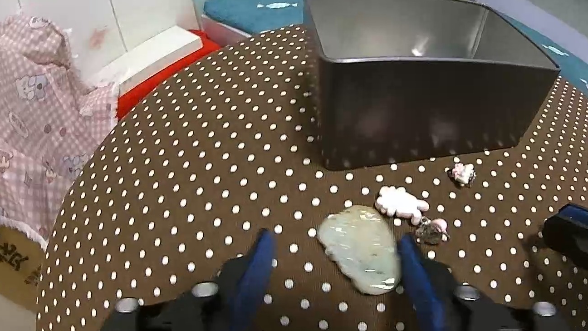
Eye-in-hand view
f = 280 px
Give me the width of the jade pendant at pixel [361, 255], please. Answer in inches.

1.2 in.

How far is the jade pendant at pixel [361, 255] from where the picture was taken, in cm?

11.9 cm.

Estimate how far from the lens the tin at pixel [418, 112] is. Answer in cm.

12.7 cm.

